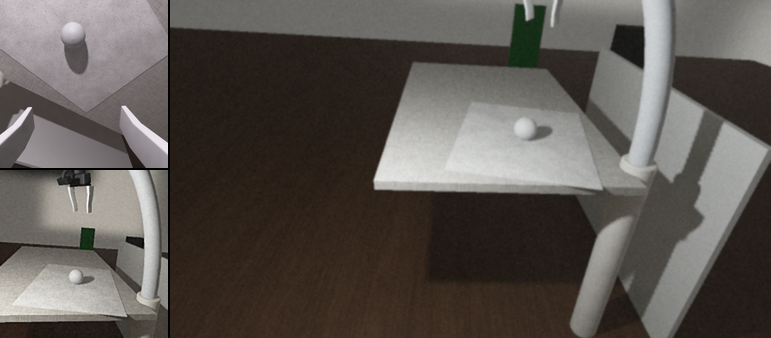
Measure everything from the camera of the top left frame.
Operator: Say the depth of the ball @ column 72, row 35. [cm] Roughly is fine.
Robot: 34 centimeters
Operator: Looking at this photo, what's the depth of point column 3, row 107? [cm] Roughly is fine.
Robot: 66 centimeters
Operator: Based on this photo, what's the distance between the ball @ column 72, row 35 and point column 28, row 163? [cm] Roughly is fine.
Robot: 53 centimeters
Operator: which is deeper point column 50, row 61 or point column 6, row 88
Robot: point column 6, row 88
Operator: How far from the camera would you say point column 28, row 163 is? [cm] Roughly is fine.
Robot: 55 centimeters
